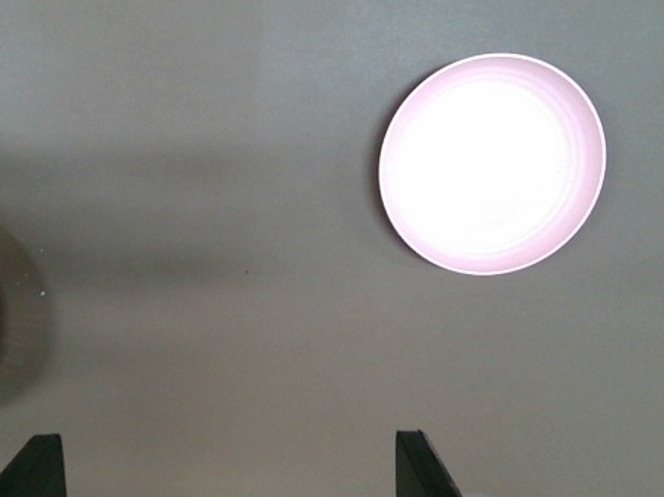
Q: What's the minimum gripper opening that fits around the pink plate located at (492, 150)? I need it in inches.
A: 7.8 inches
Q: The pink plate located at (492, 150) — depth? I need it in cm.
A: 51.2 centimeters
